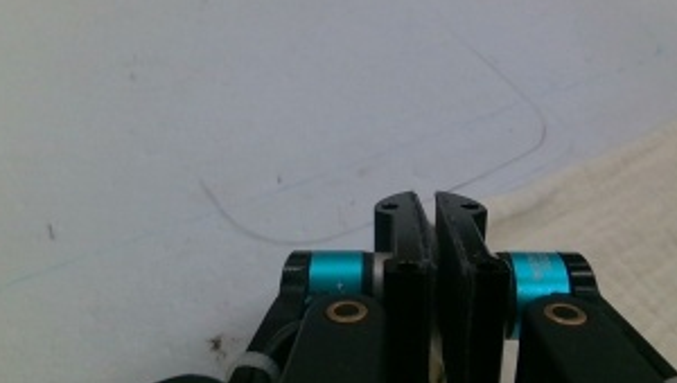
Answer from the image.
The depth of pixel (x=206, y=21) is 22 centimetres.
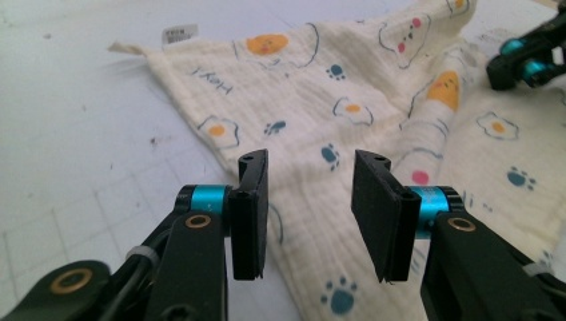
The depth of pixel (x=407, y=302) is 14 centimetres.
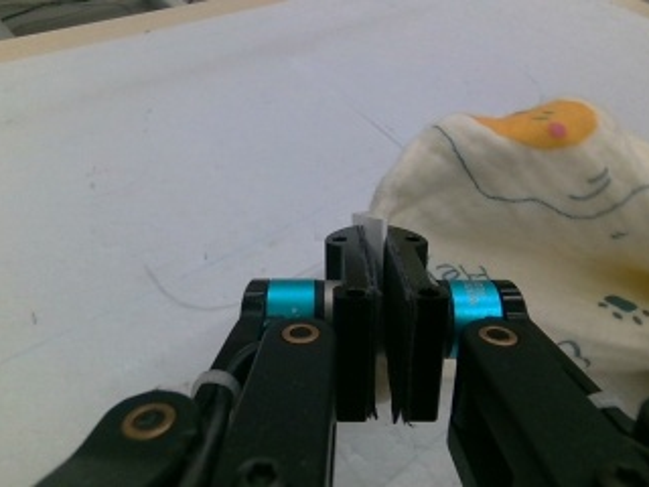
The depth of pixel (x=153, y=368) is 15 centimetres.
